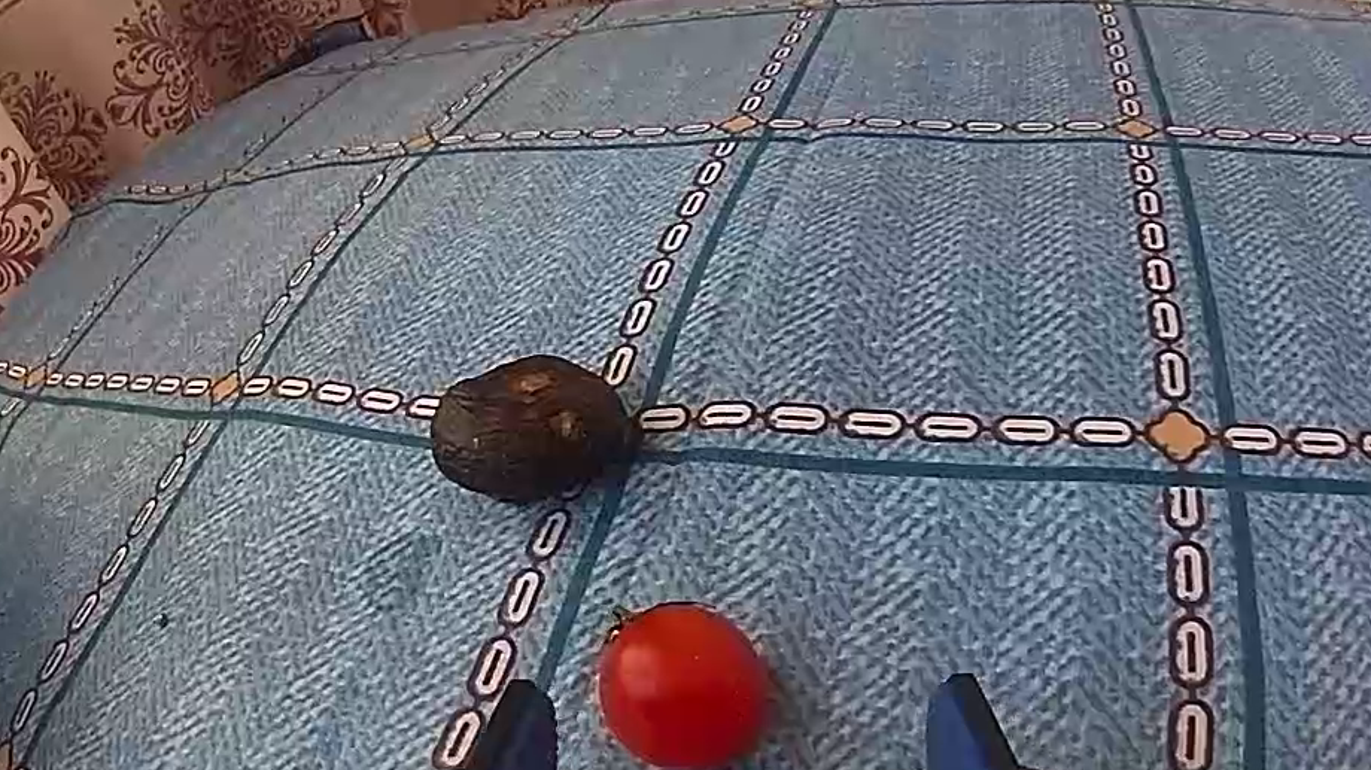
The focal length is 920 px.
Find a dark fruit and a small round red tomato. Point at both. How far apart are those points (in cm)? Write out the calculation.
Dark fruit: at (538, 426), depth ≈ 17.3 cm
Small round red tomato: at (687, 688), depth ≈ 13.5 cm
Offset across the image ≈ 5.1 cm
Depth offset = 17.3 - 13.5 = 3.8 cm
Total distance = √(offset across the image² + depth offset²) = √(5.1² + 3.8²) = 6.4 cm
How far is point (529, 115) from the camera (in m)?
0.32
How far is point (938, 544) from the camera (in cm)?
16.5
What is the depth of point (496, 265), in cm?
25.1
